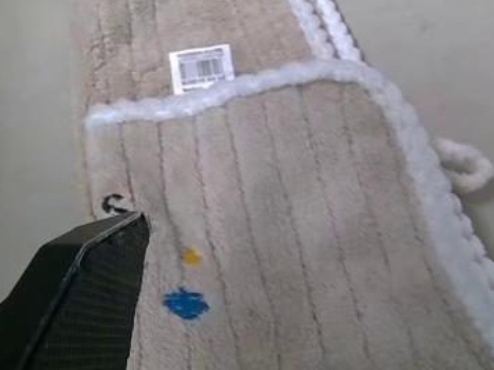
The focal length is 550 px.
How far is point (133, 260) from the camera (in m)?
0.094
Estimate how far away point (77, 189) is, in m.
0.194
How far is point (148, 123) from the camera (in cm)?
19.6
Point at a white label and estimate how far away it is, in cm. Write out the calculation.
Location: (198, 68)
Edge pixels: (171, 73), (233, 63)
Apparent span = √((233 − 171)² + (73 − 63)²) = 63 px
Real span ≈ 2.5 cm
Distance = focal length × real span ÷ apparent span = 550 × 2.5 ÷ 63 = 21.8 cm
